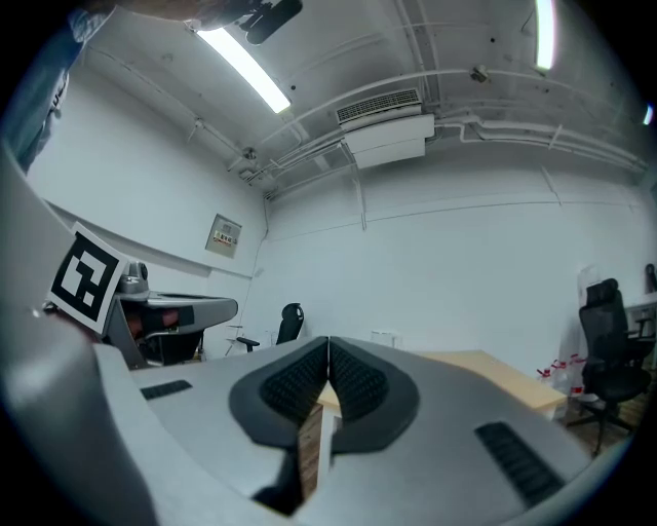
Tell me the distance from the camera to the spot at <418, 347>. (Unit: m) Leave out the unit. 1.15
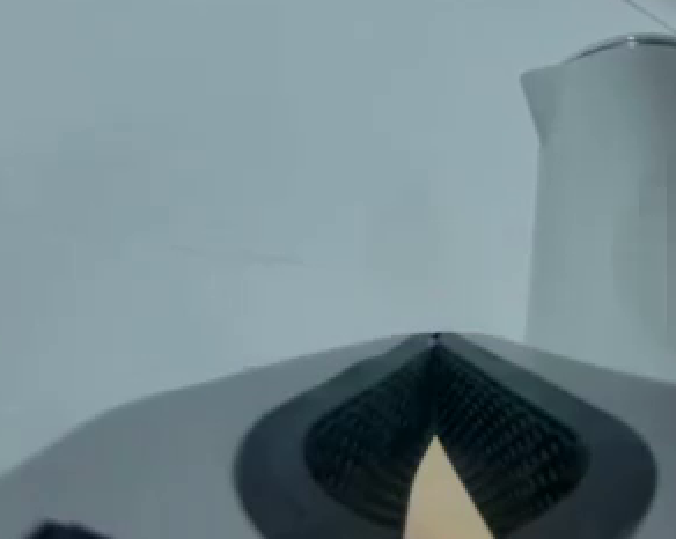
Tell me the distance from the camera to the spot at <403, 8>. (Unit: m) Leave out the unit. 0.71
